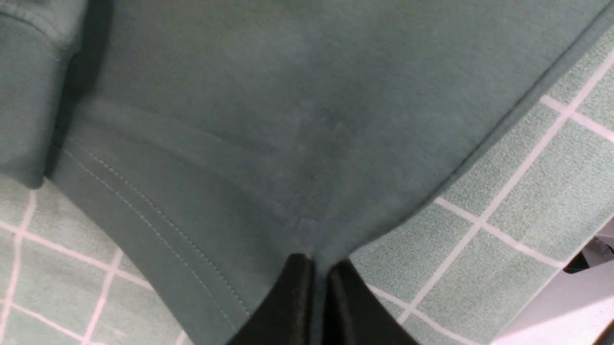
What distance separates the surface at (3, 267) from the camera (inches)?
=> The depth is 7 inches.
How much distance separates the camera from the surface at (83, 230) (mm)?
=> About 177 millimeters.
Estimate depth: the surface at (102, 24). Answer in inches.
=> The surface at (102, 24) sits about 6 inches away.
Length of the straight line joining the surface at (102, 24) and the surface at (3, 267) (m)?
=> Best guess: 0.12 meters.
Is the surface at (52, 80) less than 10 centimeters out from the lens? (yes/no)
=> No.
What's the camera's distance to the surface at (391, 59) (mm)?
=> 144 millimeters.
